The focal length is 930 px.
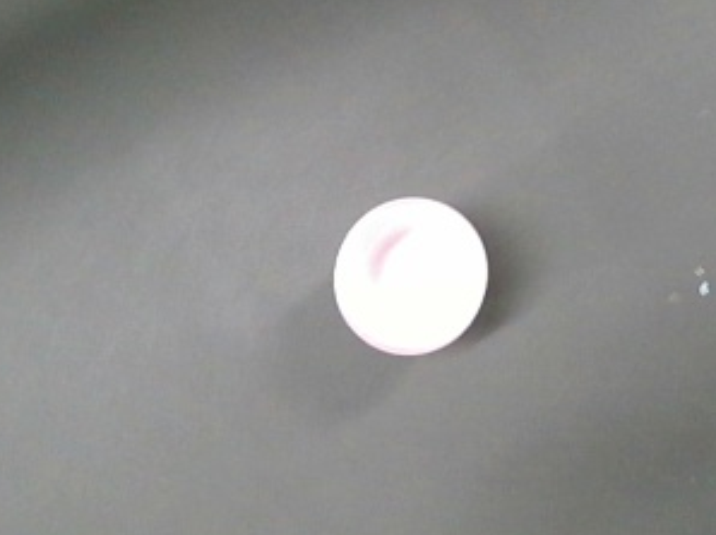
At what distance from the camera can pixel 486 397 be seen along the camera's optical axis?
21.54 inches

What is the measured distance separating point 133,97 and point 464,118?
0.632 ft

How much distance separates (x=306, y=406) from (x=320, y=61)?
20.3cm

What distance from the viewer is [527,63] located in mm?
542

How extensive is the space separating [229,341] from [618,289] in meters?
0.232

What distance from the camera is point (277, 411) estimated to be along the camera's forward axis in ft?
1.827

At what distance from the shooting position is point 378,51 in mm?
549

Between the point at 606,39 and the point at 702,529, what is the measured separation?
0.299m

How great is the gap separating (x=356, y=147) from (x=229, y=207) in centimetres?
8.2

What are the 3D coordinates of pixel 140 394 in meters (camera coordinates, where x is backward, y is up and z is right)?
(-0.563, -0.075, -0.126)

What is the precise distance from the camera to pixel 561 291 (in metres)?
0.543

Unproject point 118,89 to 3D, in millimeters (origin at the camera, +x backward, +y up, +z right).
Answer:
(-561, 102, -136)

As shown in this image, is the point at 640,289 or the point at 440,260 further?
the point at 640,289

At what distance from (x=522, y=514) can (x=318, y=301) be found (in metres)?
0.176

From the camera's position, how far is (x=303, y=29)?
0.552 metres

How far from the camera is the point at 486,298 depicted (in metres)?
0.547

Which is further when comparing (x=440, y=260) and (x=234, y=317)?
(x=234, y=317)

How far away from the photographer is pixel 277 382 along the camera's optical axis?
0.557 m

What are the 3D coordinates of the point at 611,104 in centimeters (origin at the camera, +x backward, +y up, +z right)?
(-53.8, 9.6, 14.9)

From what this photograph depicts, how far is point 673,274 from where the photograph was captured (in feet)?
1.762

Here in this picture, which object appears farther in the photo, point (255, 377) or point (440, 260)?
point (255, 377)
